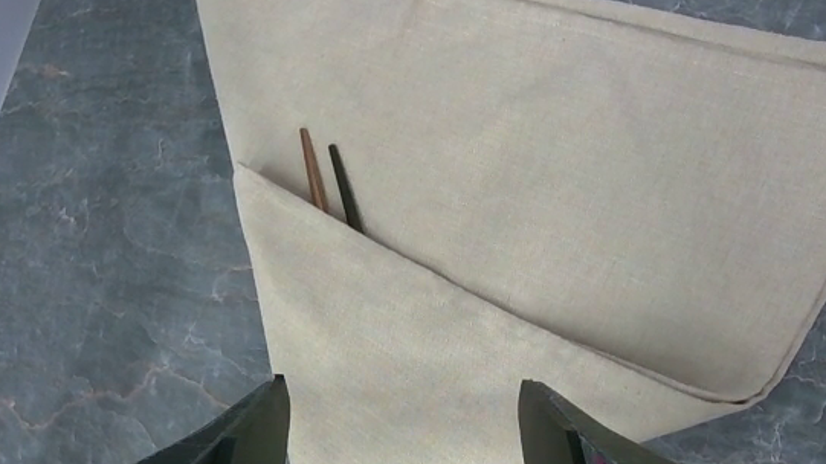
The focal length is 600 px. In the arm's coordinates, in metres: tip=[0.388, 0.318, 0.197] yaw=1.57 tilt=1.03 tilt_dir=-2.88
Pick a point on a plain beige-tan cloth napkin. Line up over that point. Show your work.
Plain beige-tan cloth napkin: at (619, 199)
Spot straight below the gripper: (544, 387)
Offset right in the picture: about 0.042 m
Offset up in the picture: about 0.094 m
Picture right, in the arm's axes = (cos(yaw), sin(yaw)) = (cos(1.57), sin(1.57)) = (0.001, 1.000)
Picture up, in the arm's axes = (-sin(yaw), cos(yaw)) = (-1.000, 0.001)
Move = offset right * picture right + offset up * picture up = 0.042 * (0.001, 1.000) + 0.094 * (-1.000, 0.001) = (-0.094, 0.042) m
Goal = tip + move = (0.388, 0.318) + (-0.094, 0.042) = (0.294, 0.360) m
Length of the move = sqrt((-0.094)^2 + 0.042^2) = 0.103 m
Already lined up (within 0.02 m)? 0.103 >= 0.02, so no
